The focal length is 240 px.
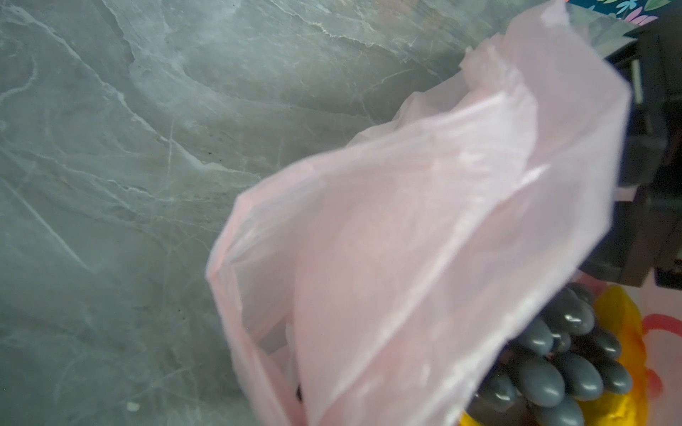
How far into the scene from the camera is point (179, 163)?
0.151m

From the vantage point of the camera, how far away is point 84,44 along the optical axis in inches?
6.21

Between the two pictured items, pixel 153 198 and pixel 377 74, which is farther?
pixel 377 74

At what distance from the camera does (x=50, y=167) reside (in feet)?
0.439

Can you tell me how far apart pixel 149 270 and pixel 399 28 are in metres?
0.284

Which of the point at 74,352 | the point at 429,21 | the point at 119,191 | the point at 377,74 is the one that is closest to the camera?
the point at 74,352

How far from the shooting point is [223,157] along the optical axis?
0.522 ft

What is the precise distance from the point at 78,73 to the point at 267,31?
131 millimetres

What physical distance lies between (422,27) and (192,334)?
32.0 centimetres

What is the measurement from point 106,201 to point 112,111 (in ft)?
0.187

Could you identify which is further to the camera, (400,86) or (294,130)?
(400,86)

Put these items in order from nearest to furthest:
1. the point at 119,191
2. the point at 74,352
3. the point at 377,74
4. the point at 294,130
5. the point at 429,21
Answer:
1. the point at 74,352
2. the point at 119,191
3. the point at 294,130
4. the point at 377,74
5. the point at 429,21

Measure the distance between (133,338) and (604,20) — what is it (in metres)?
0.653

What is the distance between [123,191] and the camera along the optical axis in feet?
0.457

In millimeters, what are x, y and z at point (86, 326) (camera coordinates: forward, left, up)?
(119, 121, -52)

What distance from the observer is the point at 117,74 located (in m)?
0.157

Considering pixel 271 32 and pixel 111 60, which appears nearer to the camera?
pixel 111 60

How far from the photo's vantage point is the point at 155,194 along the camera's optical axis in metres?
0.143

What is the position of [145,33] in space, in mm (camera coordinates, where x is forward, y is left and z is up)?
(170, 131, 122)

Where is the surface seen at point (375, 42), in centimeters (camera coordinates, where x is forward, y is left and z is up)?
(22.4, -4.5, 15.2)

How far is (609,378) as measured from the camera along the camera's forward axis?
124 millimetres

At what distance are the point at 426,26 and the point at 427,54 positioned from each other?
38 mm

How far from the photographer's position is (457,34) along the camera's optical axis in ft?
0.843
